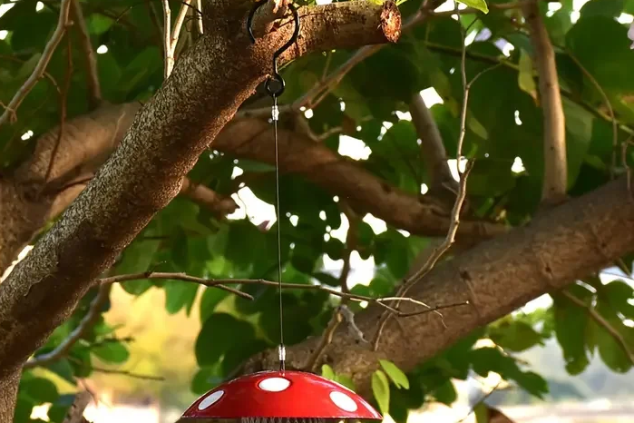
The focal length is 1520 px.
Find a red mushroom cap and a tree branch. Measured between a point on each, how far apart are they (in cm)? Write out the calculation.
Red mushroom cap: at (281, 398), depth ≈ 149.9 cm
Tree branch: at (128, 187), depth ≈ 137.3 cm
Offset in the image plane ≈ 24.2 cm
Depth offset = 149.9 − 137.3 = 12.6 cm
Distance = √(offset in the image plane² + depth offset²) = √(24.2² + 12.6²) = 27.3 cm
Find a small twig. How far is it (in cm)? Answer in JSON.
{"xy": [268, 282], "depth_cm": 149.0}
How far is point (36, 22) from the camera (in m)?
2.102
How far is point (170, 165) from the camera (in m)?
1.358
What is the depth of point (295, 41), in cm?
125.1
